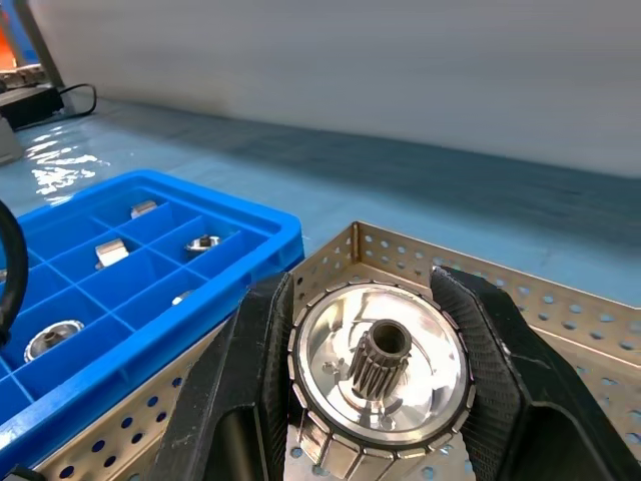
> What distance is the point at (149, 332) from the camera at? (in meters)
~0.208 m
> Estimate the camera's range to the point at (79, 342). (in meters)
~0.236 m
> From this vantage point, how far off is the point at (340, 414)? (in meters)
~0.071 m
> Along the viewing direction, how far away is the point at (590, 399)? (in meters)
~0.061 m
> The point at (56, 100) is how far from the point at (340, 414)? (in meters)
~1.115 m
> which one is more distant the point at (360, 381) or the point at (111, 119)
The point at (111, 119)
